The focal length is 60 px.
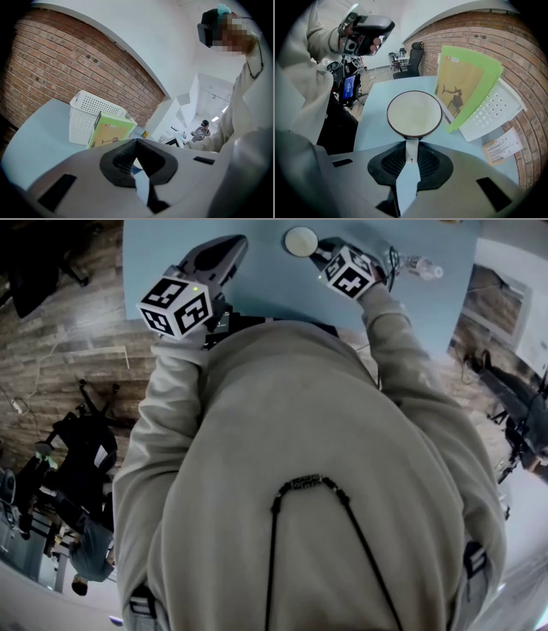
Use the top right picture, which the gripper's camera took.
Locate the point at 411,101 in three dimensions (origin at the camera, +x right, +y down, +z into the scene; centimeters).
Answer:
(-0.2, -1.1, 10.1)

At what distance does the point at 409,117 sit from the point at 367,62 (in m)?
4.870

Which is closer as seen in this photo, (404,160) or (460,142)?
(404,160)

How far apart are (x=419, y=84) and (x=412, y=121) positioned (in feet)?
1.373

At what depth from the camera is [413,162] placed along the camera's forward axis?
9.0 centimetres

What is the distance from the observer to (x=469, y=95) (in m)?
0.108

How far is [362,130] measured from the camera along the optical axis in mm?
237

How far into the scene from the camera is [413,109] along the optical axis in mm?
97

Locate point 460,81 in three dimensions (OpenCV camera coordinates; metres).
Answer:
(0.110, -0.065, 0.122)

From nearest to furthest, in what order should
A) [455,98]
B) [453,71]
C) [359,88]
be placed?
1. [453,71]
2. [455,98]
3. [359,88]

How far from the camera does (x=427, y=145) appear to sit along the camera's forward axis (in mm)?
87

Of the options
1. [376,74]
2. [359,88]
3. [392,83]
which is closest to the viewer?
[392,83]

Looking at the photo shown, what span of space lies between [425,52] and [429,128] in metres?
1.529

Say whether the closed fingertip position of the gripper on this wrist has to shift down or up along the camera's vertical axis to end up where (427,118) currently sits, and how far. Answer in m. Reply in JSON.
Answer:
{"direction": "up", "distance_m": 0.039}

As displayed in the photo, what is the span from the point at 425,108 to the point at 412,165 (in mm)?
185

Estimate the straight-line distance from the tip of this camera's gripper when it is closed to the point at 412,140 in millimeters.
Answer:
16

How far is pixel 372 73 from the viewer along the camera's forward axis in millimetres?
3025

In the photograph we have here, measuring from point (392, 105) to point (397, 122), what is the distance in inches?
1.15

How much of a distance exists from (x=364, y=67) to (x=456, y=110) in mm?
5253

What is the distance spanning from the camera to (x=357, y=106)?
55.13 inches

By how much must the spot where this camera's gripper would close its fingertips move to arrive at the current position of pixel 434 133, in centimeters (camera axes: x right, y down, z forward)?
(8.9, 3.9, 11.6)

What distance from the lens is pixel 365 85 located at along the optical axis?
83.35 inches

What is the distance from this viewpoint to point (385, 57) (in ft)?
9.866

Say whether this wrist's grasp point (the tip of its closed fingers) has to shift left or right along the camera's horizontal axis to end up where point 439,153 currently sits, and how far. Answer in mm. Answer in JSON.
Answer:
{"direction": "right", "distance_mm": 39}

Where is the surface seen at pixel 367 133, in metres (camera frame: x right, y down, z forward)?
(-0.191, 0.101, 0.229)

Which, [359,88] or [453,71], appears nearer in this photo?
[453,71]
